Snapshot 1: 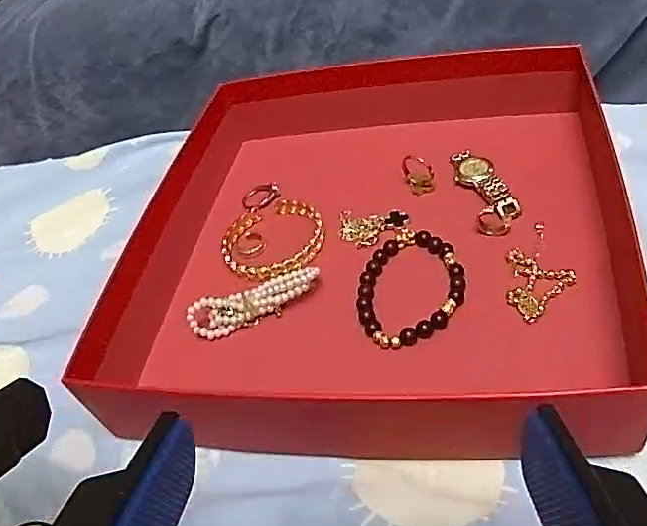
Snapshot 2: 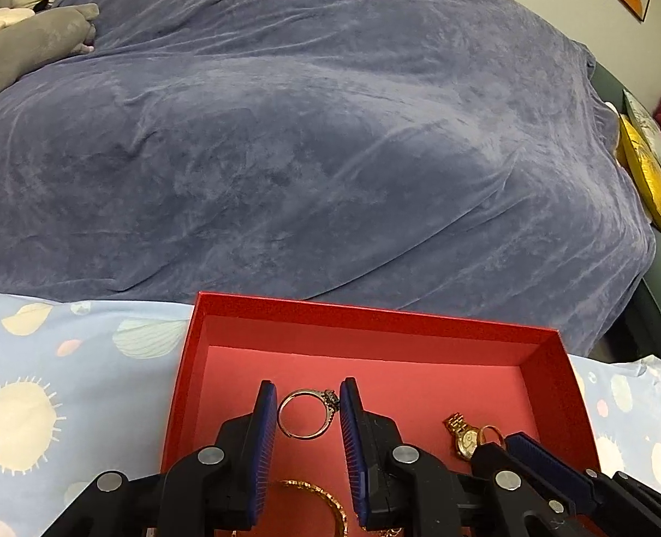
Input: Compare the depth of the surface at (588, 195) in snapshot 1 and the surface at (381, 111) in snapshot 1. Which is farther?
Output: The surface at (381, 111) in snapshot 1.
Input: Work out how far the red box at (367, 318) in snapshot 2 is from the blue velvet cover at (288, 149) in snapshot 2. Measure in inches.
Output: About 16.9 in.
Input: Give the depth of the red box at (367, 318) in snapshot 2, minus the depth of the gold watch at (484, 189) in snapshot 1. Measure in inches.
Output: -5.4 in.
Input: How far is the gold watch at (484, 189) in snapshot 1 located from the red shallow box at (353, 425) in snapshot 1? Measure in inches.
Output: About 6.3 in.
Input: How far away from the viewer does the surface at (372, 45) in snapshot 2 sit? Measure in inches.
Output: About 29.3 in.
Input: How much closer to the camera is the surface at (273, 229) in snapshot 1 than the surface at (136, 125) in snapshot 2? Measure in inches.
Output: 5.0 in.
